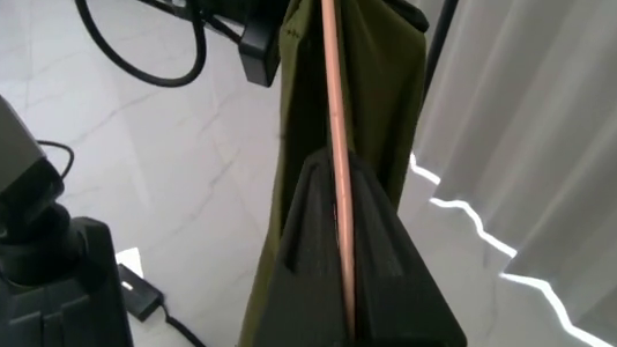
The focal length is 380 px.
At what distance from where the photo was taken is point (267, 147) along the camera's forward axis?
1739 millimetres

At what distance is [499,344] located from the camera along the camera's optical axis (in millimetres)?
1173

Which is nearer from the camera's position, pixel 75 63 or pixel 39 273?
pixel 39 273

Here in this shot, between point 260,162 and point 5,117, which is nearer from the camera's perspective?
point 5,117

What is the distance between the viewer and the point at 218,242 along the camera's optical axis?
4.397 ft

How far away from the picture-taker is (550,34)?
104.5 centimetres

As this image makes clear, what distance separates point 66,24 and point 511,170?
2.638 meters

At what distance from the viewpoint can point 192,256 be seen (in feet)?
4.202

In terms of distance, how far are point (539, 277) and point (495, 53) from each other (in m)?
0.785

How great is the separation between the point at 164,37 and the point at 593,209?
2.314 metres

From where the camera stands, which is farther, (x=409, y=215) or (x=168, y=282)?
(x=409, y=215)

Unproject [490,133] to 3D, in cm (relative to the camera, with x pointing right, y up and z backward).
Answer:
(64.5, 14.2, -132.7)

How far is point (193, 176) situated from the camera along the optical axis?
1550mm

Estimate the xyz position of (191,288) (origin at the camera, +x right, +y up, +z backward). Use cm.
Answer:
(-38.0, -37.1, -119.8)

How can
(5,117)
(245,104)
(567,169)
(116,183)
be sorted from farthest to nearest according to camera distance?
(245,104)
(116,183)
(567,169)
(5,117)

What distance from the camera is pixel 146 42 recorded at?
2.223 meters

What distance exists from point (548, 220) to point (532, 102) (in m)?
0.390

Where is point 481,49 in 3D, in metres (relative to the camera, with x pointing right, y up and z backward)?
(0.580, 0.419, -1.250)

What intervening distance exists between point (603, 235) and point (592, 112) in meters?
0.362

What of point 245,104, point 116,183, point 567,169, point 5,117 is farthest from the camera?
point 245,104

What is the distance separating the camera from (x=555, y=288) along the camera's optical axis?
1276mm

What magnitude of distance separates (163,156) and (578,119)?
1.494 meters

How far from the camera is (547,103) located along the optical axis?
3.669ft
